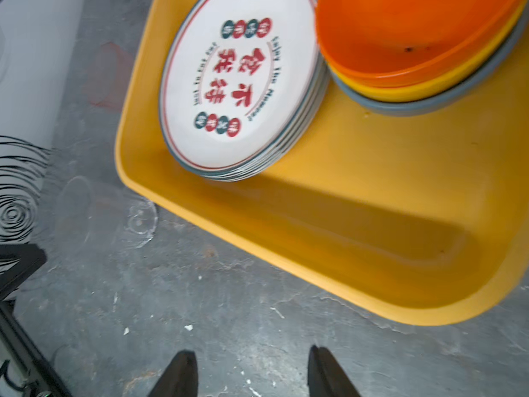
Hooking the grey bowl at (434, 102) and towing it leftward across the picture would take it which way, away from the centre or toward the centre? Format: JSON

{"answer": "toward the centre"}

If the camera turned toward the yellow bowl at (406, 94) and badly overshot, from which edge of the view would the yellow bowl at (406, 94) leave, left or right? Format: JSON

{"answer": "left"}

